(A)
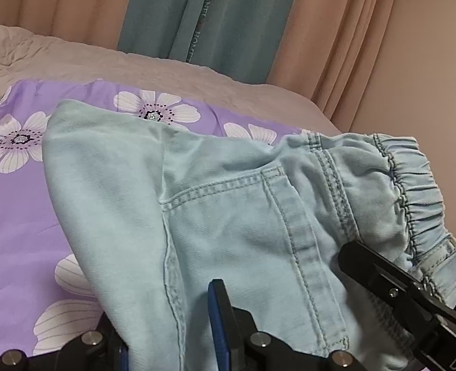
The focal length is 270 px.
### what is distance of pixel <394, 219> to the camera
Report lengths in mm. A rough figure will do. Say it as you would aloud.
One hundred twenty-eight millimetres.

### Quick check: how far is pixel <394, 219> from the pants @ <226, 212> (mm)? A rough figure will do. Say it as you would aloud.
Ninety-three millimetres.

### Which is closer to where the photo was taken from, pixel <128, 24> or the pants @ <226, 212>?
The pants @ <226, 212>.

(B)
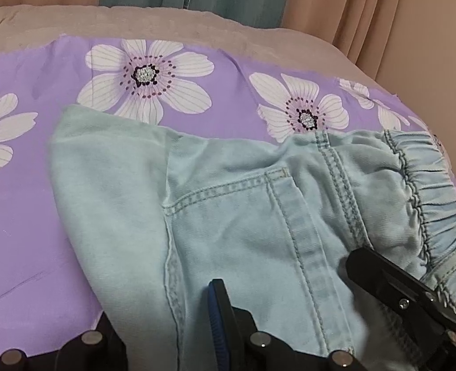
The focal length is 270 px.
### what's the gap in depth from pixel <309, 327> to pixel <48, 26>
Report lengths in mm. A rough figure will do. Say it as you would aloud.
Four hundred forty-six millimetres.

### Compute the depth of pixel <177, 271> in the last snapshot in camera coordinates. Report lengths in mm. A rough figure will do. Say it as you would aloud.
One hundred ten millimetres.

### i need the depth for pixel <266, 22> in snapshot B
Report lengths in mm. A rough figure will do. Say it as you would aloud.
One thousand eighty-eight millimetres.

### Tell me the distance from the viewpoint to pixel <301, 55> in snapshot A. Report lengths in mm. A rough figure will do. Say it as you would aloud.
One thousand three hundred eighty-one millimetres.

